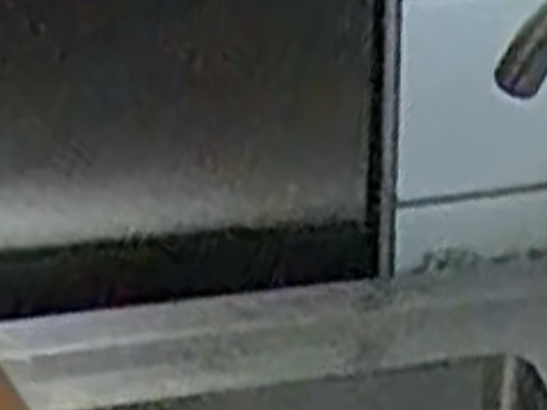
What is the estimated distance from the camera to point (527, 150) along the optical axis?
0.983m

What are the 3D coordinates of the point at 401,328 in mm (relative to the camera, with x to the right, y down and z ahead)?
(80, 77, 944)

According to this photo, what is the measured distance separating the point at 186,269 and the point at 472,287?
0.599 ft

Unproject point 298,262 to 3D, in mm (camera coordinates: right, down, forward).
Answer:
(16, 36, 972)

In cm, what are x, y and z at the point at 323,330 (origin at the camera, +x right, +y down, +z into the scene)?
(3.0, 7.7, 92.4)

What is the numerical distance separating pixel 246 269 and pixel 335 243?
5.9 centimetres

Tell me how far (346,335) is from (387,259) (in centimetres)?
7.5

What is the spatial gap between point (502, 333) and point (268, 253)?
0.511 ft

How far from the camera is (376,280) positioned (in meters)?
0.965

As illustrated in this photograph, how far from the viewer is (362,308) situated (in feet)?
3.115

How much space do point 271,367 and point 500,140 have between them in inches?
9.12

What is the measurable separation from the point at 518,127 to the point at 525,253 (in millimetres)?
84

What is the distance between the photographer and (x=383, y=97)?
933mm

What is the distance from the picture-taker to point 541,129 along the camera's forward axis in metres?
0.965

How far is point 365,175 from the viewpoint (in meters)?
0.959

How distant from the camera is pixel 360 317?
0.942 meters

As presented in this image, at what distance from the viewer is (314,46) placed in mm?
939

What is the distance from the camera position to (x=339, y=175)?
961 millimetres
